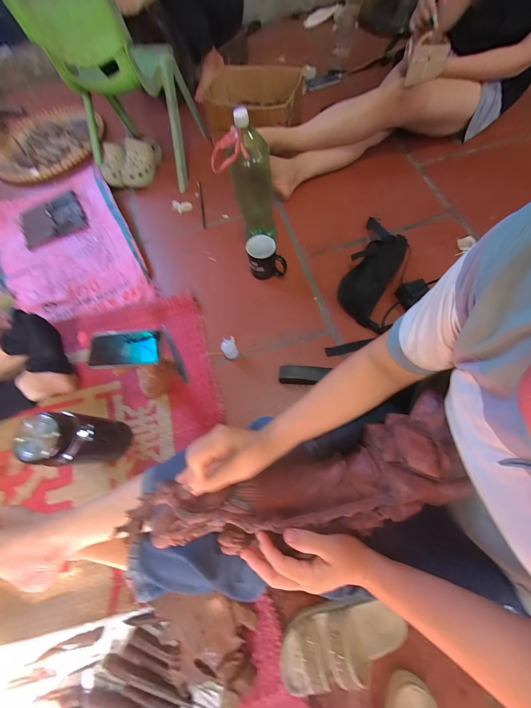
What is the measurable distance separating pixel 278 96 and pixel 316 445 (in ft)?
4.637

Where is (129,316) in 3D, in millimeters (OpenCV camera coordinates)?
(-397, -108, 725)

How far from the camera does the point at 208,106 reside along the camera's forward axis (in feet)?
2.804

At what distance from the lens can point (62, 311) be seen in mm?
766

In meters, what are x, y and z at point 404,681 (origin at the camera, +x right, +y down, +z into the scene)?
(0.232, 0.544, 0.414)

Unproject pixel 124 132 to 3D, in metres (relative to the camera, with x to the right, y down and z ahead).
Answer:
(-0.587, -0.922, 1.038)

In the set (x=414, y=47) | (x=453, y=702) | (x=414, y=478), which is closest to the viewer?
(x=414, y=478)

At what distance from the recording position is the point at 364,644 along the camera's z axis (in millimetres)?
422

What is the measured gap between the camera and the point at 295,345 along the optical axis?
675 mm

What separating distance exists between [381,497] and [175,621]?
0.414m

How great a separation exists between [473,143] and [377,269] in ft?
2.228

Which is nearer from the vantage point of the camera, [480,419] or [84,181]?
[480,419]

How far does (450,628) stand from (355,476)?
0.158 meters

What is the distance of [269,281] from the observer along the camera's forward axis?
0.755 meters

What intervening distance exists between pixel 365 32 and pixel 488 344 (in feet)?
5.058

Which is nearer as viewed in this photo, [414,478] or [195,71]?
[414,478]

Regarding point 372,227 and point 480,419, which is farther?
point 372,227

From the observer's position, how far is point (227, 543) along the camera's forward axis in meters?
0.330

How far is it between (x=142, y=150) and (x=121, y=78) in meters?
0.193

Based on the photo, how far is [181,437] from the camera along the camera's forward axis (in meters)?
0.605

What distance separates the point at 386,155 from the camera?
86.6 cm

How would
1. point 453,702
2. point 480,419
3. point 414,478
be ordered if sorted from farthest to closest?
point 453,702 > point 414,478 > point 480,419

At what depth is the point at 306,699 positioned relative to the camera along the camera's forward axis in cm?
42.5
